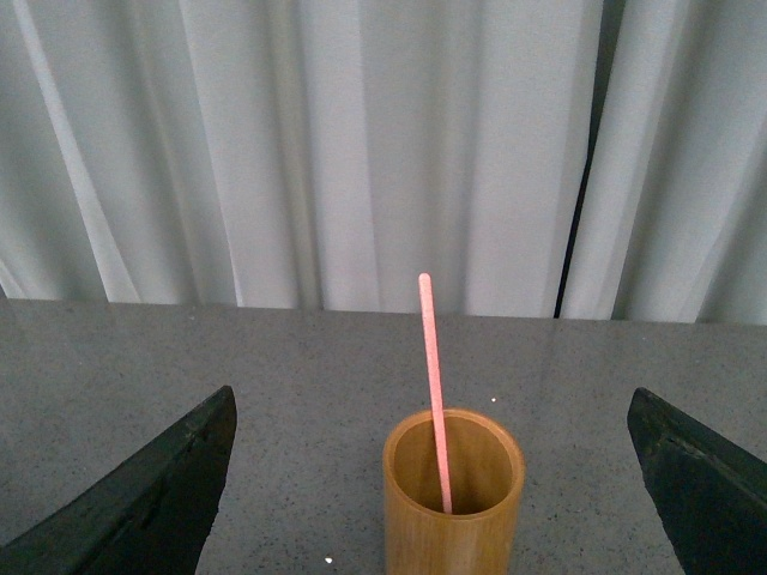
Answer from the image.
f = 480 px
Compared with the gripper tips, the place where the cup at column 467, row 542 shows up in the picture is lower.
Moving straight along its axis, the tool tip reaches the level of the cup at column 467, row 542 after 7.7 cm.
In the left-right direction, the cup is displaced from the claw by 3.7 cm to the right.
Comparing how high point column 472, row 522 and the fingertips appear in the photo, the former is lower.
